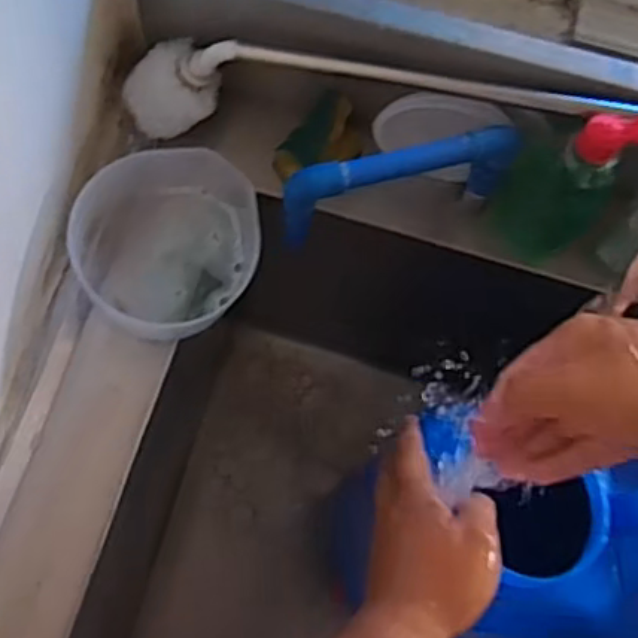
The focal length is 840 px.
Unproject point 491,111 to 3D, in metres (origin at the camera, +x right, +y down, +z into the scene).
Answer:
(0.133, -0.162, 0.653)

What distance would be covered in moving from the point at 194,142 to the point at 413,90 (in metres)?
0.210

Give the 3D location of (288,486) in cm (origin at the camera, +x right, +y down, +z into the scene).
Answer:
(-3.8, 19.8, 101.4)

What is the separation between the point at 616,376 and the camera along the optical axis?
1.320 ft

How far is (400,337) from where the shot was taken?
3.876ft

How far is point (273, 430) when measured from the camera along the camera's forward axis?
40.70 inches

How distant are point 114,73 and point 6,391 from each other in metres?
0.287

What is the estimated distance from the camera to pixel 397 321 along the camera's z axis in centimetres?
118.1

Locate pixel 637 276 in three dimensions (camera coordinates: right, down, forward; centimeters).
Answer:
(14.2, -2.0, 39.1)

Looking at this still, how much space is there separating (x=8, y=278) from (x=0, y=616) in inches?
9.48

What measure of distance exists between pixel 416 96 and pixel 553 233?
0.531 ft

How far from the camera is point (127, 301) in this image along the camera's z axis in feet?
2.191

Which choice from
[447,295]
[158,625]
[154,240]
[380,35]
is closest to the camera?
[380,35]

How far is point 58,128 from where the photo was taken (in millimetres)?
617

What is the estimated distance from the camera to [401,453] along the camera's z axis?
0.623m

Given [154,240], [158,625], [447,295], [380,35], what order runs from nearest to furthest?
[380,35] < [154,240] < [158,625] < [447,295]

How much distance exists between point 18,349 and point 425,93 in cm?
37.5

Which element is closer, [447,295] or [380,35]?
[380,35]

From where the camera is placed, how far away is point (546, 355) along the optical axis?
45.4cm

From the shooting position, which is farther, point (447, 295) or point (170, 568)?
point (447, 295)

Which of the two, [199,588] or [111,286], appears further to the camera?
[199,588]

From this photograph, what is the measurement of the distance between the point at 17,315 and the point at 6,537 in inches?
6.41

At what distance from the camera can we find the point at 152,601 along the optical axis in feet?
3.144
